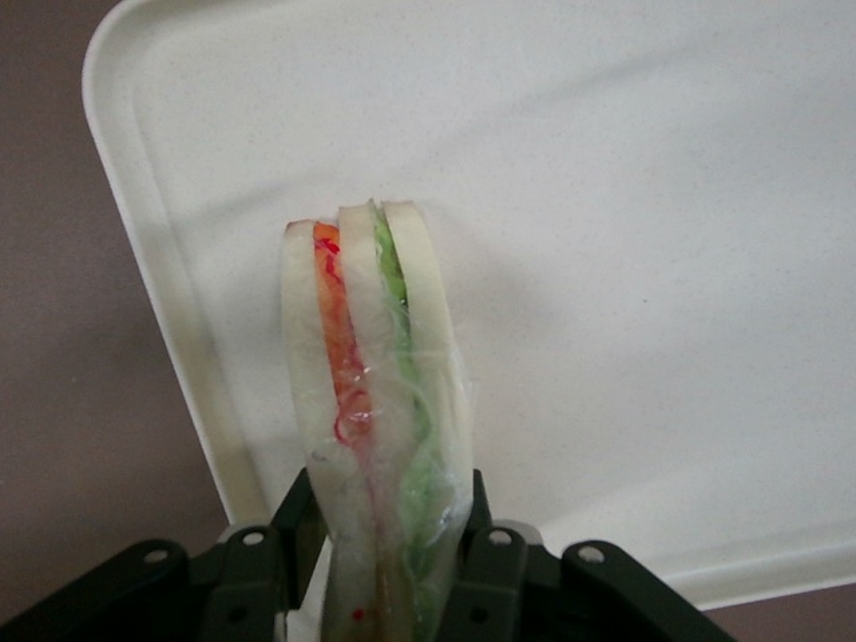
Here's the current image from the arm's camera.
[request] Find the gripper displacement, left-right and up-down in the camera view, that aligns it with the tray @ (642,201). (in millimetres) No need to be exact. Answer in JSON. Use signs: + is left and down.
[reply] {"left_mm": -88, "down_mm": -93}
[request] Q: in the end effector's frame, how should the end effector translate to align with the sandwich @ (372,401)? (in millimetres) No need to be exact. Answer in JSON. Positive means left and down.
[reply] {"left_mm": 3, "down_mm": -38}
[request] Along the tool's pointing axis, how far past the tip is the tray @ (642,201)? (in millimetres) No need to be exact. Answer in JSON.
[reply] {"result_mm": 38}
